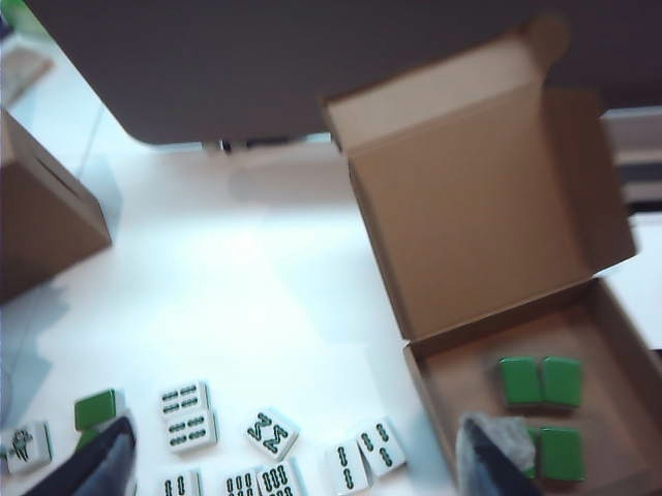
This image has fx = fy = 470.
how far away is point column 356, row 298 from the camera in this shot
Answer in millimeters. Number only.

546

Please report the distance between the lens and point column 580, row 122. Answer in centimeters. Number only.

40.2

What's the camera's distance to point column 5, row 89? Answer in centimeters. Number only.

81.8

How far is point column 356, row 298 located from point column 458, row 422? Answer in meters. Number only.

0.171

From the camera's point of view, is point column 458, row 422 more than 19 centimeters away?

Yes.

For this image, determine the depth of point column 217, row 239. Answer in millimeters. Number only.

613

